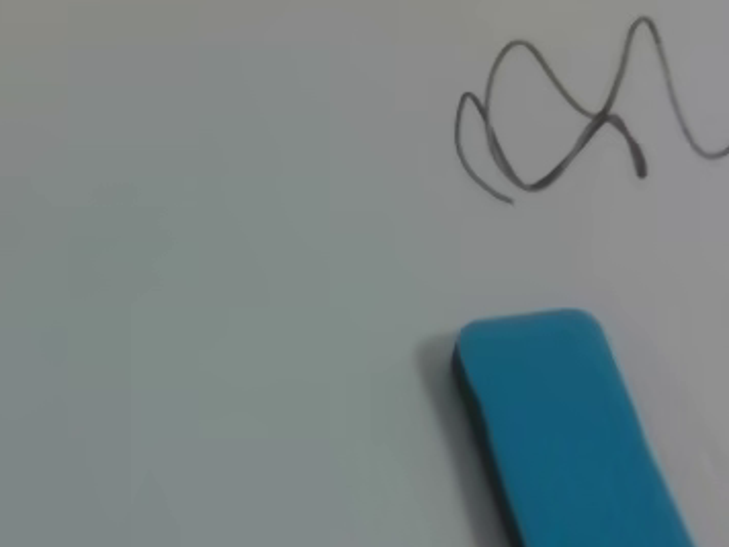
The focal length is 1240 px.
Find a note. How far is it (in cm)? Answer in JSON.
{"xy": [590, 113], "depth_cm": 42.4}
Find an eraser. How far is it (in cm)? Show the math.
Pixel: (574, 470)
Endpoints: (497, 498), (648, 446)
Apparent size = √((648 − 497)² + (498 − 446)²) = 160 px
Physical size ≈ 4.5 cm
Distance = focal length × physical size / apparent size = 1240 × 4.5 / 160 = 34.9 cm
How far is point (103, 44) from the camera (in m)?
0.440
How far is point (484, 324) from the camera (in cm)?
36.8
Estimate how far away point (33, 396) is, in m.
0.369
